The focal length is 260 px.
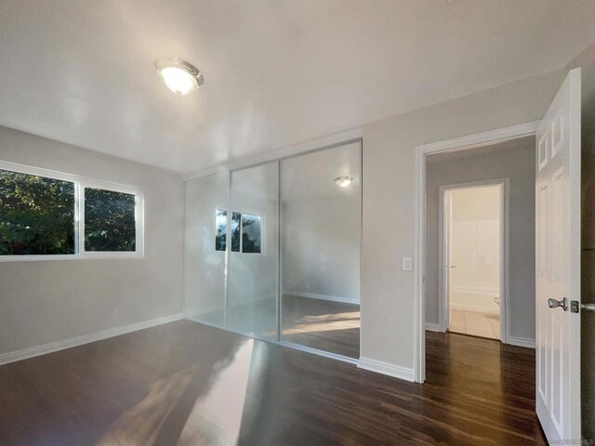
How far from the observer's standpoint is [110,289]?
368 cm

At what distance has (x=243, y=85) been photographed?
2115mm

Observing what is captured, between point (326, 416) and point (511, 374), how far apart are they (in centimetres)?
201

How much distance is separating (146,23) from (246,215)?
105 inches

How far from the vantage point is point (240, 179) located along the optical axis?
4.05 m

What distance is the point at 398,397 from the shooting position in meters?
2.16

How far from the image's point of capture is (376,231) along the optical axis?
8.82ft

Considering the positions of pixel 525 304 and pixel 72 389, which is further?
pixel 525 304

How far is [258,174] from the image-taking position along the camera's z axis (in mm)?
3840

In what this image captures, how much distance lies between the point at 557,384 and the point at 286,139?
3102 millimetres

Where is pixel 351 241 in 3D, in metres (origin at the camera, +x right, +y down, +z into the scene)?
(0.65, 0.22, 3.09)

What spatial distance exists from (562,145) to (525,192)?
2.42 meters

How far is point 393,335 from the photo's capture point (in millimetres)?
2523

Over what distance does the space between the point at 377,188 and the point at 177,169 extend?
3.50 metres

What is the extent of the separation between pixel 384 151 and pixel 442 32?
117cm

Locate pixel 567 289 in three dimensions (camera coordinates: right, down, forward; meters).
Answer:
(1.42, 0.35, 1.36)

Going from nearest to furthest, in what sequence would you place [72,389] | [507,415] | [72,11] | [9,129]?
[72,11] → [507,415] → [72,389] → [9,129]

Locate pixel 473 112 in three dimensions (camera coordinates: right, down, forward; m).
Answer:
(1.52, -0.95, 2.23)

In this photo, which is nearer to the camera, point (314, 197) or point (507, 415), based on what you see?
point (507, 415)

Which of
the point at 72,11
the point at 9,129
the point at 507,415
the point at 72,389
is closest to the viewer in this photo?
the point at 72,11

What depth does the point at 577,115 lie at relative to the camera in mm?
1328

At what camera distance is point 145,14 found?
1457 millimetres
